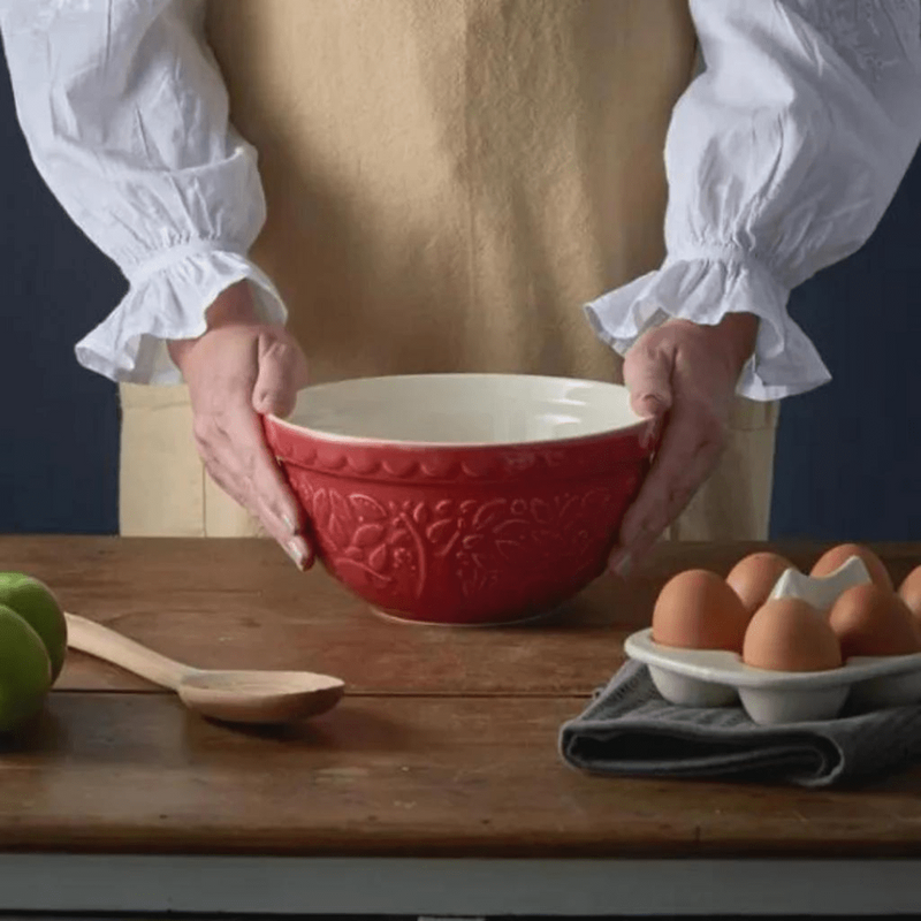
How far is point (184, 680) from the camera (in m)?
1.796
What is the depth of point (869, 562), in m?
1.825
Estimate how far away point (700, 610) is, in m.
1.744
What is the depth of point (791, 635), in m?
1.705
